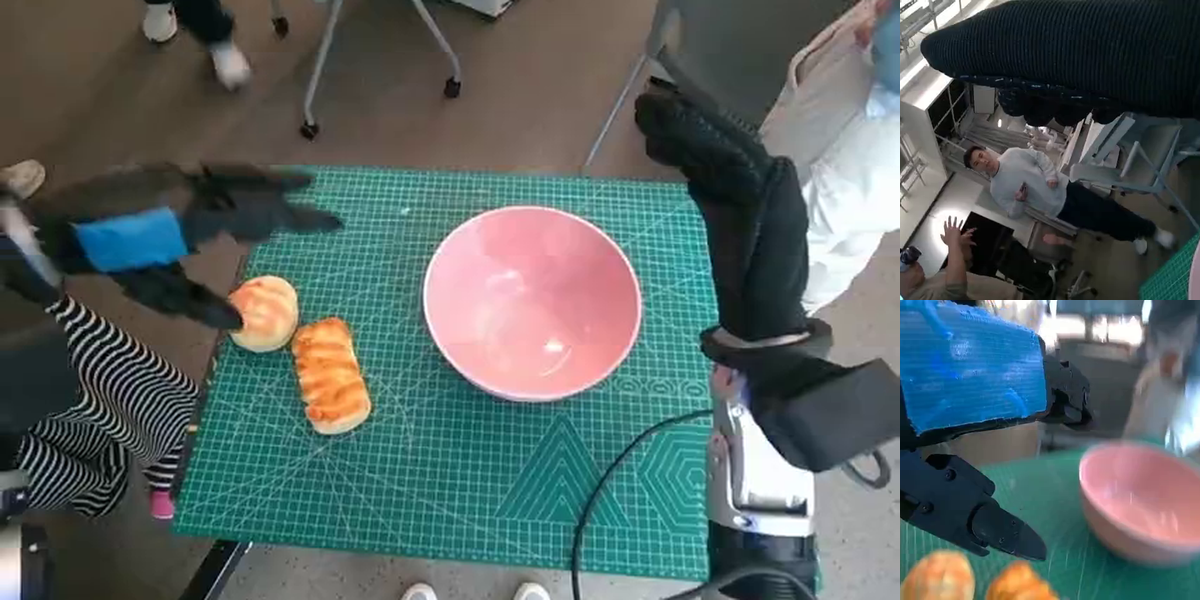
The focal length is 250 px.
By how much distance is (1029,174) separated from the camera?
1.778m

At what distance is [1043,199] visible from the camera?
5.773 feet

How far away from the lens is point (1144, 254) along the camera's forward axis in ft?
6.264

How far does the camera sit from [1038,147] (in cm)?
431.6
